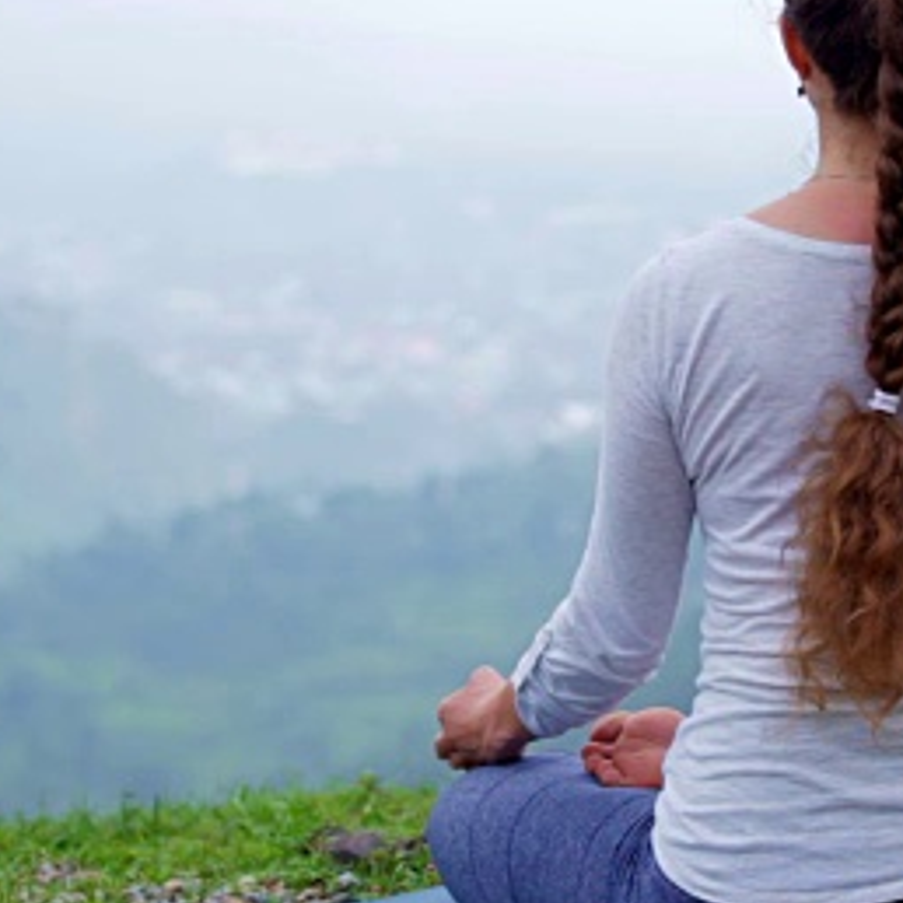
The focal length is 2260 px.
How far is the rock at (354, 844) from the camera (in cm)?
370.7
